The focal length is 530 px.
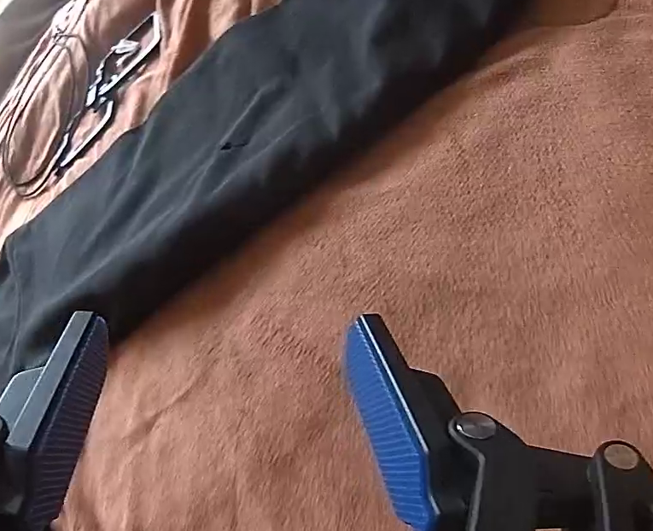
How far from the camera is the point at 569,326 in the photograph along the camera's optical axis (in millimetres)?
170

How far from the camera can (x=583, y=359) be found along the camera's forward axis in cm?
16.3

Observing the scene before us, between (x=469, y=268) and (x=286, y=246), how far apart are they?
3.97 inches

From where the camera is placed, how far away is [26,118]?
650 mm

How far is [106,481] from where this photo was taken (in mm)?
273

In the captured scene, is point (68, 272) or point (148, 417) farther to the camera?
point (68, 272)

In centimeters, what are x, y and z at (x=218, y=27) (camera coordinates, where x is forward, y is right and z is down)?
(41.7, -8.8, -20.2)

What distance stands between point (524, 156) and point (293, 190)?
0.122 meters

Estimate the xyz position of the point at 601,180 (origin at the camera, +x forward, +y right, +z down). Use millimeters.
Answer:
(180, 104, -28)

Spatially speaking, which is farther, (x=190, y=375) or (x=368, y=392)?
(x=190, y=375)

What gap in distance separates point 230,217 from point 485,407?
174 mm

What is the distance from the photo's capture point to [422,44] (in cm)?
24.5

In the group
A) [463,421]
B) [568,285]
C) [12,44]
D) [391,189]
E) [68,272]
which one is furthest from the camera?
[12,44]

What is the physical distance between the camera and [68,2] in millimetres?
876

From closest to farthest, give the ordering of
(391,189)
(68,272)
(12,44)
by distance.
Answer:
1. (391,189)
2. (68,272)
3. (12,44)

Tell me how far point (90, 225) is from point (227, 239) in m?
0.175

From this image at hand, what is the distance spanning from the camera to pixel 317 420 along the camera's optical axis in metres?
0.217

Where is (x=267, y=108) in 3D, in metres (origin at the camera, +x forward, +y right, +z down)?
(0.303, -0.033, -0.091)

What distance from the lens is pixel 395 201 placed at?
23.8cm

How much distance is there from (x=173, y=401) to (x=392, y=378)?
205 mm

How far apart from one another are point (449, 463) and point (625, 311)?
11.6 cm

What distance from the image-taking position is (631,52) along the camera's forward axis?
18.6cm

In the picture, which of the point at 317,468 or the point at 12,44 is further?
the point at 12,44
